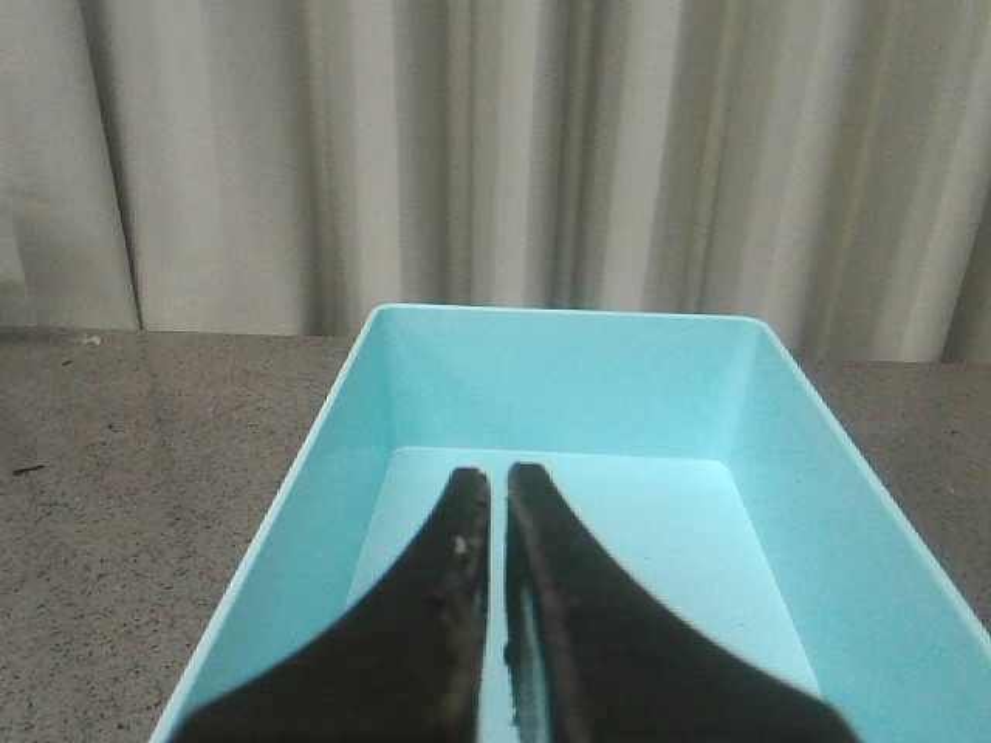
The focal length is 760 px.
fingertips to the blue box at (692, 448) along approach axis (mm)	340
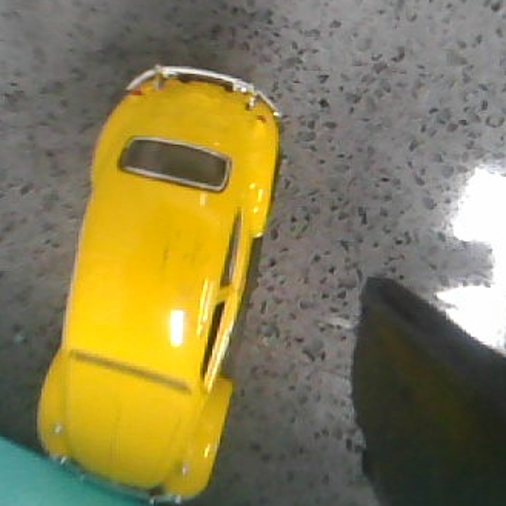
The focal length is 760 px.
fingertips to the yellow beetle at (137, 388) along approach axis (mm)	43
